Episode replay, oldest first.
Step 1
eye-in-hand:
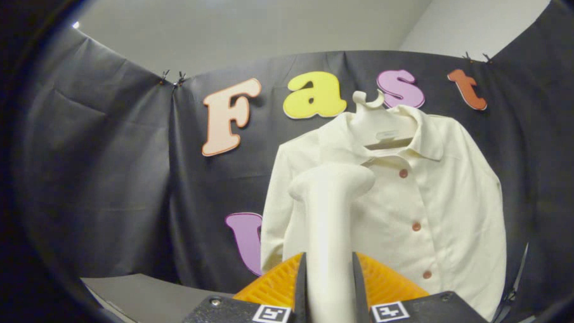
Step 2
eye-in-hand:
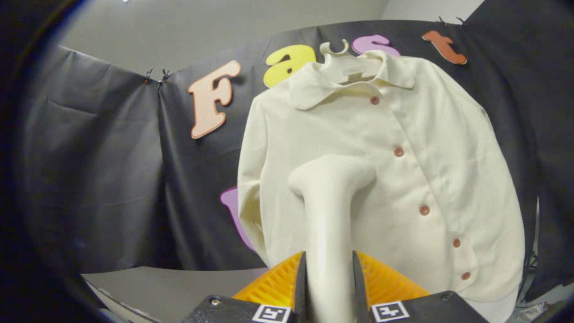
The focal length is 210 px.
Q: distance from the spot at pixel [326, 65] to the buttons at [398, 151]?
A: 0.235 m
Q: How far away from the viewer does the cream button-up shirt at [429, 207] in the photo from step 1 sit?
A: 0.261 m
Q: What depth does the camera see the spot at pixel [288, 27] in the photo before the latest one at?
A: 1.719 m
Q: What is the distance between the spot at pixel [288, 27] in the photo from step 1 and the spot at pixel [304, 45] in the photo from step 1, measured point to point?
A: 0.344 m
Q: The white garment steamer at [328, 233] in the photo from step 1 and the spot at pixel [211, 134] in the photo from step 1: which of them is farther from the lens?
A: the spot at pixel [211, 134] in the photo from step 1
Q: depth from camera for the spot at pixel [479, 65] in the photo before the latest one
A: 0.701 m
